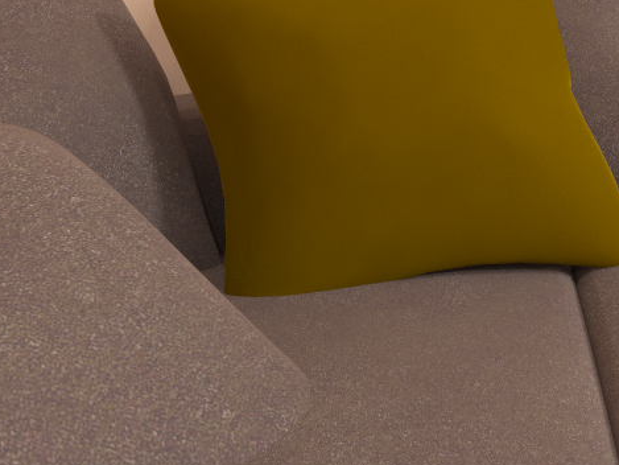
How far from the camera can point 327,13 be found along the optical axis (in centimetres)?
156

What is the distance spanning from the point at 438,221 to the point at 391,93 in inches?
7.0

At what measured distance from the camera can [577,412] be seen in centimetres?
116

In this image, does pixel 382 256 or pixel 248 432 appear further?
pixel 382 256

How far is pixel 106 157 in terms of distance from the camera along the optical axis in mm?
1646

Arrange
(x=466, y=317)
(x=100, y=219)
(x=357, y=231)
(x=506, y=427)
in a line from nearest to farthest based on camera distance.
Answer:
(x=506, y=427) < (x=100, y=219) < (x=466, y=317) < (x=357, y=231)

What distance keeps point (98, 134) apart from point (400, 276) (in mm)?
459

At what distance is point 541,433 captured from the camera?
1.12 metres

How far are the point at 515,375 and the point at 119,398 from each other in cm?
42

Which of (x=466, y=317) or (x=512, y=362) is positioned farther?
(x=466, y=317)

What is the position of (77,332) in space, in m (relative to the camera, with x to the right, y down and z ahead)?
(-0.21, 0.09, 1.09)

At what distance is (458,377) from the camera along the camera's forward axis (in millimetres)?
1243

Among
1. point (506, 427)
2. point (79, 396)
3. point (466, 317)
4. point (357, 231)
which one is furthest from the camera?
point (357, 231)

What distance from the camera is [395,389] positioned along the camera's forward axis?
1226 mm

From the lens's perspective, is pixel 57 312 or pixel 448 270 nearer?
pixel 57 312

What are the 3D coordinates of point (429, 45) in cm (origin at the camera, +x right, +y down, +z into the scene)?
(16, -25, 153)

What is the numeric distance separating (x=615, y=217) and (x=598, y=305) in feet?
0.52

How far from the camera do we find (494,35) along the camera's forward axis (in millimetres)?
1547

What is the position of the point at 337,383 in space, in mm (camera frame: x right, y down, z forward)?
(30, 159, 1252)

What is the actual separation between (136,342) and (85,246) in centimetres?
11

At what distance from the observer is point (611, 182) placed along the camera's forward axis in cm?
154

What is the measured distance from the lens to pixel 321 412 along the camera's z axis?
3.92ft

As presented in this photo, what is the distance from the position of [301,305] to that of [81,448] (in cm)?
50
